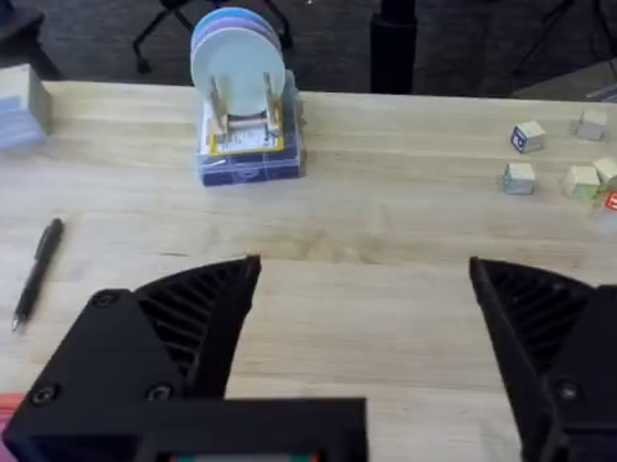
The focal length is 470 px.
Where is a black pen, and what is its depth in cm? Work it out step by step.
Position in the image: (50, 239)
Endpoints: (14, 330), (58, 219)
Size in the image = √((58 - 14)² + (330 - 219)²) = 119 px
Real size ≈ 13.8 cm
Depth = focal length × real size / size in the image = 470 × 13.8 / 119 = 54.5 cm
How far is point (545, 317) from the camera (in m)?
0.137
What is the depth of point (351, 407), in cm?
9.7
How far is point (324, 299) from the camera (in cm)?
51.0
